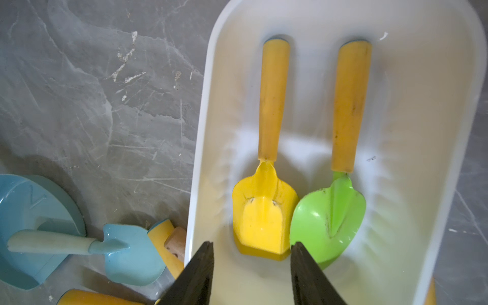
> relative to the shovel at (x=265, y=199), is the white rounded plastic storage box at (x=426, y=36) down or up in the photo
up
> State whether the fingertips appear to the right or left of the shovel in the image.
left
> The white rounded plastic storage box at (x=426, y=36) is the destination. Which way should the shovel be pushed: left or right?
right
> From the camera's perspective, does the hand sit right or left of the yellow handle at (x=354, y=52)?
left
